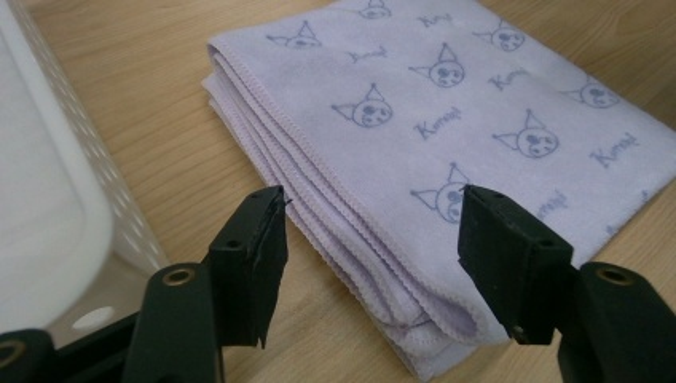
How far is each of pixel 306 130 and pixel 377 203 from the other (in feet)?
0.16

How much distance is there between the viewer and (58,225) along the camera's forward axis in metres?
0.16

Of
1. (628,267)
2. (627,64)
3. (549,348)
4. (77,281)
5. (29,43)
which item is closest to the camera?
(77,281)

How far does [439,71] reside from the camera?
18.9cm

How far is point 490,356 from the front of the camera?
0.14 meters

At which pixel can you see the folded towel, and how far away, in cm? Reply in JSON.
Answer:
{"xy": [445, 120], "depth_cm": 17.1}

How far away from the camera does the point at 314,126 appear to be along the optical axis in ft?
0.54

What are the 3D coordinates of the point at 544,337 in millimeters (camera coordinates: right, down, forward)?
(44, 31, 74)

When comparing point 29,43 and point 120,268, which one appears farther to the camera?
point 29,43

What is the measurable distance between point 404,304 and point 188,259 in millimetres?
99

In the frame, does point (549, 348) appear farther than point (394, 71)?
No

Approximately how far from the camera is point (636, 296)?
60mm

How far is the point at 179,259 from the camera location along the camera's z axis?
158 mm

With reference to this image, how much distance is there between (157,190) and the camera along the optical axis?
0.17 meters

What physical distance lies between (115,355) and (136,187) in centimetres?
13.5

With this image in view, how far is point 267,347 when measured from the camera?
139mm

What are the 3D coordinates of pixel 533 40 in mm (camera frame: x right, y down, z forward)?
(116, -90, 204)

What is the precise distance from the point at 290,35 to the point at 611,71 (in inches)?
8.27
